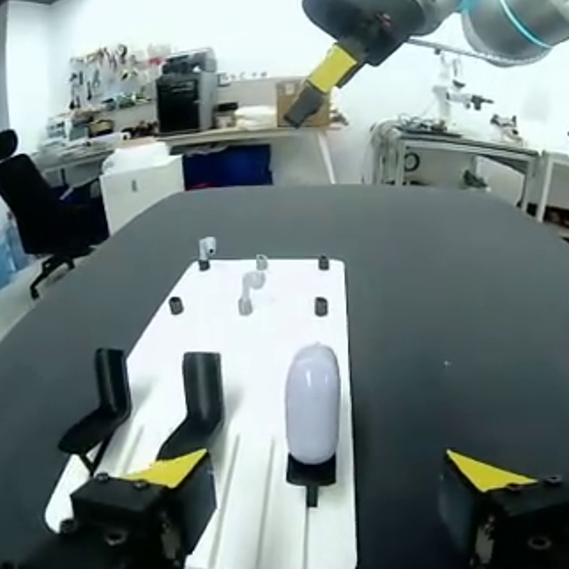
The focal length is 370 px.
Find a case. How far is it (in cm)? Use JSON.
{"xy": [310, 400], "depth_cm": 14.6}
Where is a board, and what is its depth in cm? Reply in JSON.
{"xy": [255, 405], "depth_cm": 21.0}
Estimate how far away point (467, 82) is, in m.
2.444
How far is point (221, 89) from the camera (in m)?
2.439
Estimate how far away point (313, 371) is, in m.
0.151
